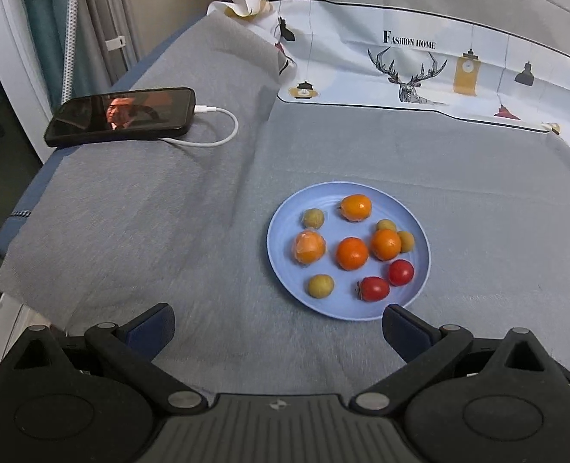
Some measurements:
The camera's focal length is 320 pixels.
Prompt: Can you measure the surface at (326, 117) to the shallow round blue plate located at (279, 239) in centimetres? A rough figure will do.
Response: 30

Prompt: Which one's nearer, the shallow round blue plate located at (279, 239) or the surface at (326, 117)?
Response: shallow round blue plate located at (279, 239)

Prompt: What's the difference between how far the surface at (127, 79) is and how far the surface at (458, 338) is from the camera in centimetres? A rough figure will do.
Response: 26

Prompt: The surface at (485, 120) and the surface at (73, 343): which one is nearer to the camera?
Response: surface at (73, 343)

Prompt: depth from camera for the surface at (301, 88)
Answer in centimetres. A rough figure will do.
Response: 63

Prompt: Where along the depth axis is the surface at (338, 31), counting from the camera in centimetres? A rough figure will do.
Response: 58

